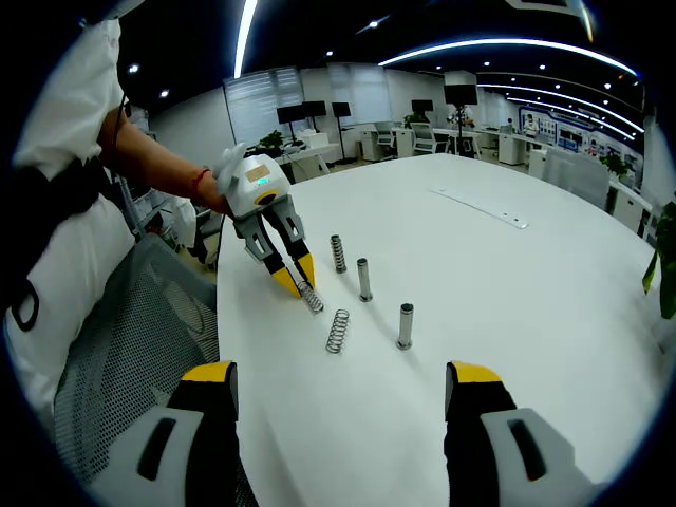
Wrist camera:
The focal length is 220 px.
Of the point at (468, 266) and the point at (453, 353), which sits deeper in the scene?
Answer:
The point at (468, 266).
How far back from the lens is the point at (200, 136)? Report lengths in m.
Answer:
3.264 metres.
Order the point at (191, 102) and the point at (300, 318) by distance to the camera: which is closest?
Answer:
The point at (300, 318).
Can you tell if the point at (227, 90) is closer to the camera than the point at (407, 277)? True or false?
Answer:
False.
